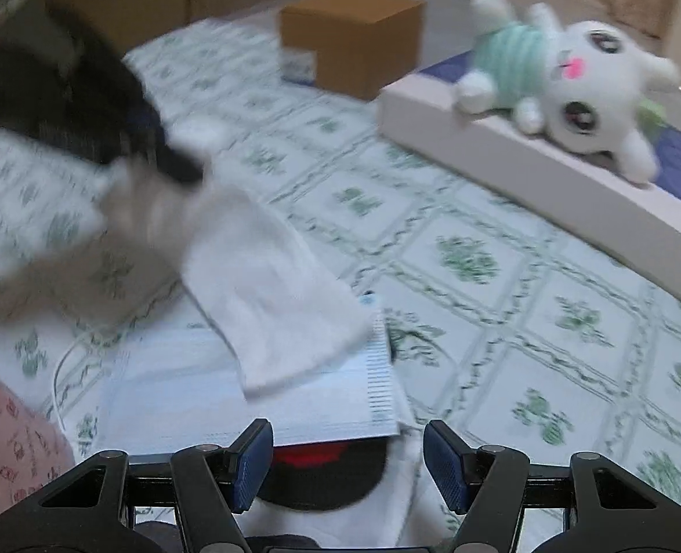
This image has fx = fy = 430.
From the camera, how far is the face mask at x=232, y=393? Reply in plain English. The camera is 23.1 cm from the face mask at x=232, y=393.
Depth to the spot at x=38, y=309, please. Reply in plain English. Around 27.0 cm.
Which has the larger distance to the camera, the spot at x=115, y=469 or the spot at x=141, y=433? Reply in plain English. Farther: the spot at x=141, y=433
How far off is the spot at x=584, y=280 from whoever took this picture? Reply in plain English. 29.5 cm or so.
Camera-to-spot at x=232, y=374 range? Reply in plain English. Roughly 24.2 cm.
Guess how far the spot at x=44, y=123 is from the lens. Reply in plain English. Roughly 13.8 cm from the viewpoint.
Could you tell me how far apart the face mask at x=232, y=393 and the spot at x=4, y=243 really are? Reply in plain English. Approximately 28.6 cm.
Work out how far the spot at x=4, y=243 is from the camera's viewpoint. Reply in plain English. 31.8 cm from the camera.
